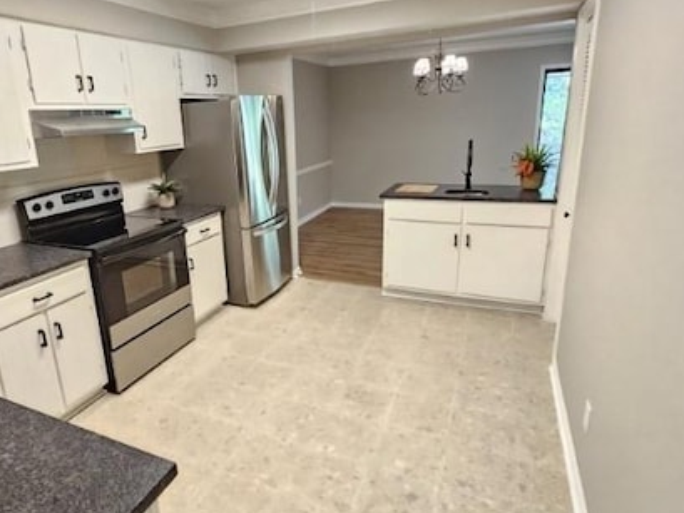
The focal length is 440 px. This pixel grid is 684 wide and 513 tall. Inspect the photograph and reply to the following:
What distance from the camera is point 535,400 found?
269cm

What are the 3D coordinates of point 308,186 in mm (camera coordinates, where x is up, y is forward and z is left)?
(1072, 6595, 548)

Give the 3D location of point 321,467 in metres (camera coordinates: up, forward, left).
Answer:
(-0.97, 2.14, 0.11)

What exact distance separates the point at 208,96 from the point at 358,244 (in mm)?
2690

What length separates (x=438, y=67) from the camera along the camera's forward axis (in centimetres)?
468

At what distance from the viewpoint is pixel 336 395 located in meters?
2.66

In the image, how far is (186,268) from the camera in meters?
3.04

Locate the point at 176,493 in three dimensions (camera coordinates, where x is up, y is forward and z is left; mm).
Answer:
(-1041, 1939, 743)

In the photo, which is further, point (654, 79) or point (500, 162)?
point (500, 162)

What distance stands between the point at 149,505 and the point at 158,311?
2.09 m

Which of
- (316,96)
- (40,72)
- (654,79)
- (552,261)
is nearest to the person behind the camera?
(654,79)

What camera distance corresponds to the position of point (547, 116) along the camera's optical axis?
636 centimetres

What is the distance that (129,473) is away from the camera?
88 centimetres

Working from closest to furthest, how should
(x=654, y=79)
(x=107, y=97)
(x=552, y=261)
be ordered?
(x=654, y=79)
(x=107, y=97)
(x=552, y=261)

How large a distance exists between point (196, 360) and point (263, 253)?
1.11 m

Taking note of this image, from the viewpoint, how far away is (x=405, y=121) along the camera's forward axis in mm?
6825

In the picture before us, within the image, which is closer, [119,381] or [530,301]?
[119,381]

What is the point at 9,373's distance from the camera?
1952 mm

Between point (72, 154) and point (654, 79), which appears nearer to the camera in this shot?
point (654, 79)

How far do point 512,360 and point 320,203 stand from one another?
4559 millimetres

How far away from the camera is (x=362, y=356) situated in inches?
121

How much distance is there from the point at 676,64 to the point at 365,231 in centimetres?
489

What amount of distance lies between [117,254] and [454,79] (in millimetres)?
5425
